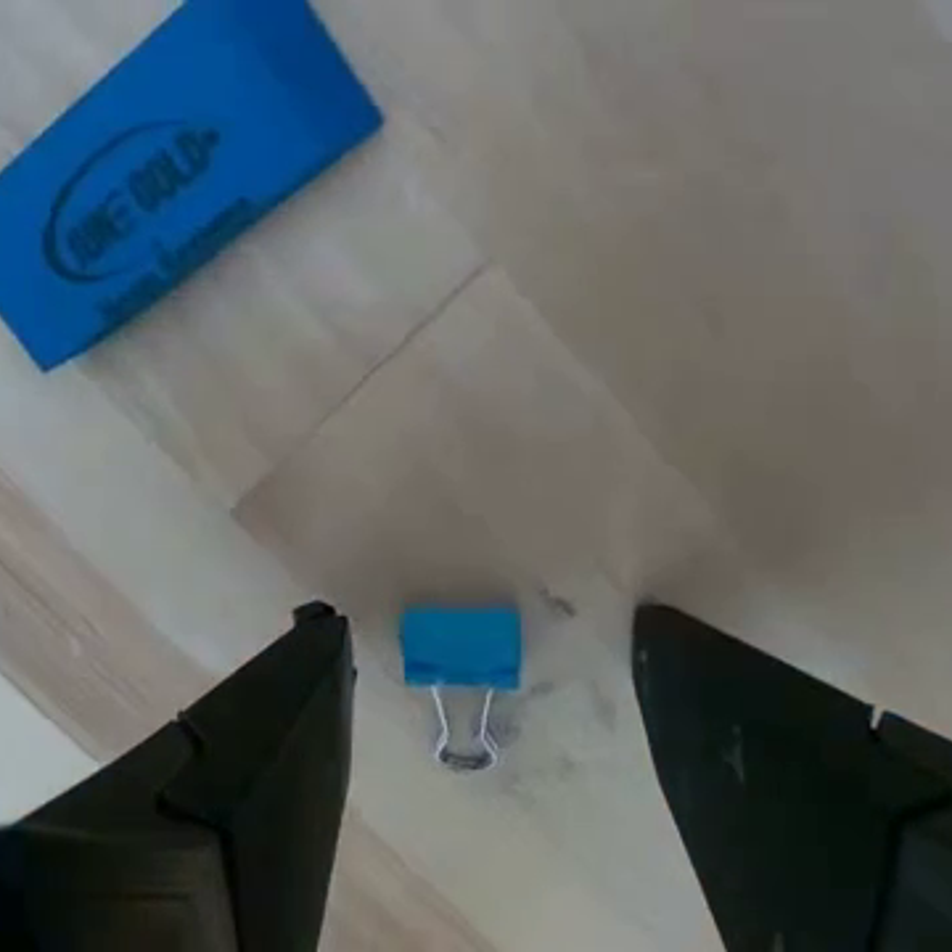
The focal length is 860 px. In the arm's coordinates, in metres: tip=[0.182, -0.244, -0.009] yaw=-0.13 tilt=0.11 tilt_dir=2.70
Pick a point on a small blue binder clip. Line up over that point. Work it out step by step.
Small blue binder clip: pixel (461, 651)
Spot straight below the gripper: (490, 633)
Offset right in the picture: about -0.004 m
Offset up in the picture: about -0.003 m
Picture right, in the arm's axes = (cos(yaw), sin(yaw)) = (cos(-0.13), sin(-0.13)) = (0.992, -0.130)
Picture up, in the arm's axes = (-sin(yaw), cos(yaw)) = (0.130, 0.992)
Move = offset right * picture right + offset up * picture up = -0.004 * (0.992, -0.130) + (-0.003) * (0.130, 0.992) = (-0.004, -0.002) m
Goal = tip + move = (0.182, -0.244) + (-0.004, -0.002) = (0.178, -0.246) m
Distance to move = sqrt((-0.004)^2 + (-0.002)^2) = 0.004 m
Lined up before moving (within 0.02 m)? 0.004 < 0.02, so yes
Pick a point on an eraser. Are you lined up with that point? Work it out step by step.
Eraser: pixel (165, 181)
Spot straight below the gripper: (490, 633)
Offset right in the picture: about -0.036 m
Offset up in the picture: about 0.055 m
Picture right, in the arm's axes = (cos(yaw), sin(yaw)) = (cos(-0.13), sin(-0.13)) = (0.992, -0.130)
Picture up, in the arm's axes = (-sin(yaw), cos(yaw)) = (0.130, 0.992)
Move = offset right * picture right + offset up * picture up = -0.036 * (0.992, -0.130) + 0.055 * (0.130, 0.992) = (-0.029, 0.059) m
Goal = tip + move = (0.182, -0.244) + (-0.029, 0.059) = (0.153, -0.185) m
Distance to move = sqrt((-0.029)^2 + 0.059^2) = 0.066 m
Lined up (within 0.02 m)? 0.066 >= 0.02, so no
